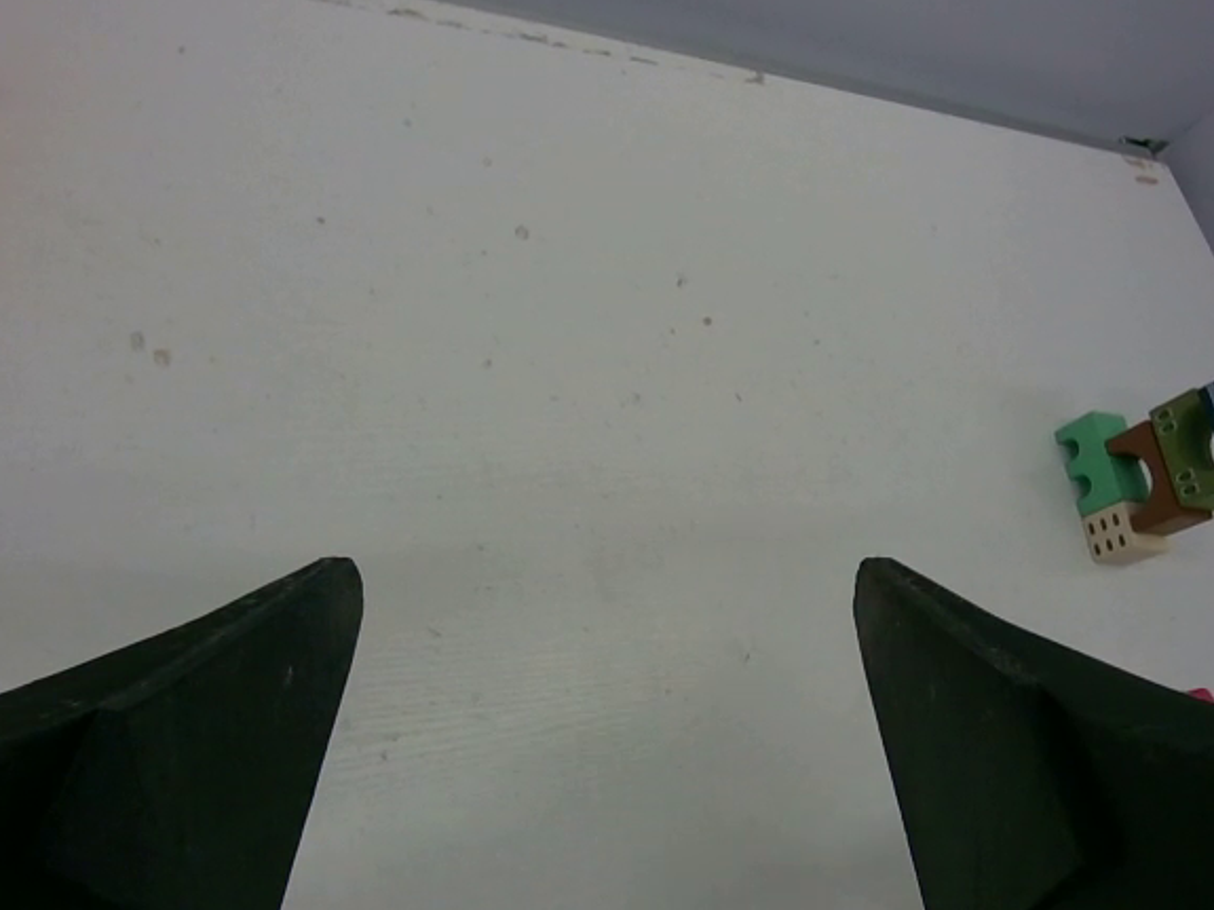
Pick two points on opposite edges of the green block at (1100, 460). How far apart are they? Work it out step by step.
Actual size ≈ 5.9 cm
Opposite edges: (1087, 415), (1114, 504)
Size in the image = √((1114 - 1087)² + (504 - 415)²) = 93 px
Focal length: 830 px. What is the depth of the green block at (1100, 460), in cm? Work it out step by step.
Depth = focal length × actual size / size in the image = 830 × 5.9 / 93 = 52.7 cm
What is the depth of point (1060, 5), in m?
0.620
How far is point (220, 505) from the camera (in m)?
0.318
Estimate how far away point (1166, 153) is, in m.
0.797
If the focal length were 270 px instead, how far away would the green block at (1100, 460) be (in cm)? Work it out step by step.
Depth = focal length × actual size / size in the image = 270 × 5.9 / 93 = 17.1 cm
